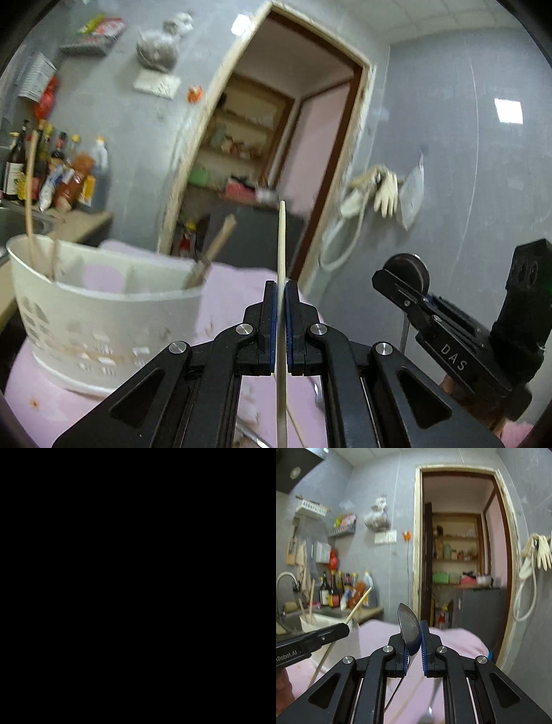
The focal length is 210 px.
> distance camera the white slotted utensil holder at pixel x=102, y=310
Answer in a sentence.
That's 9.4 centimeters.
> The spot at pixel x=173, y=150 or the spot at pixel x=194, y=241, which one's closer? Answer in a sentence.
Pretty sure it's the spot at pixel x=173, y=150.
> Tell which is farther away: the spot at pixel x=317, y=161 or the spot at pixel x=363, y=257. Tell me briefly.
The spot at pixel x=317, y=161.
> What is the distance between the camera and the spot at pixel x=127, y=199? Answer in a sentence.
The depth is 63.6 centimeters.
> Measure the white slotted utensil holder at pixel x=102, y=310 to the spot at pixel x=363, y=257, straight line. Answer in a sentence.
That's roughly 99.3 centimeters.
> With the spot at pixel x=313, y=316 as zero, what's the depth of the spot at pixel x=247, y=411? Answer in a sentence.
The spot at pixel x=247, y=411 sits 6.8 centimeters further back.
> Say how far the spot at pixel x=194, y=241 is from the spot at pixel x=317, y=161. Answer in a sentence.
I get 120.8 centimeters.
